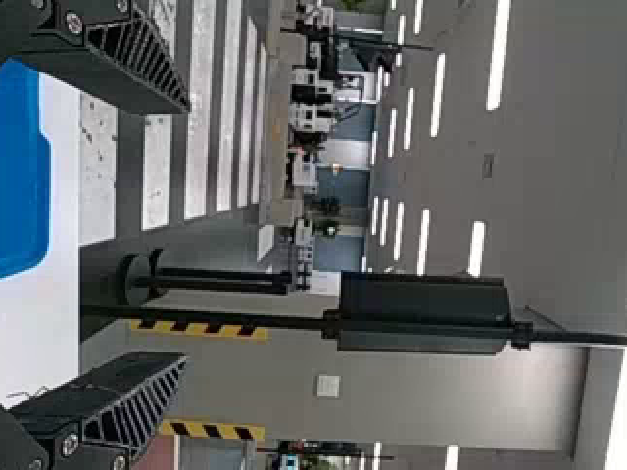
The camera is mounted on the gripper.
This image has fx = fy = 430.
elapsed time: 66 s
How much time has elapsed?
66 seconds
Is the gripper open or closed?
The gripper is open.
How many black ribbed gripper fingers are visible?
Two gripper fingers are visible.
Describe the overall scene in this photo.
The view is turned on its side and shows a large indoor space with grey walls, rows of bright ceiling lights and a floor with broad white stripes. Black ribbed gripper fingers come in from the edge, near a white surface with a blue object on it. Workstations and equipment can be seen in the background.
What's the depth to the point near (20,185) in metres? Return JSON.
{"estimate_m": 0.40}
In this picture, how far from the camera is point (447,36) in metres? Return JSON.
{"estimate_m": 6.31}
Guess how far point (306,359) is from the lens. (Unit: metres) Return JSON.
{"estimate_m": 2.49}
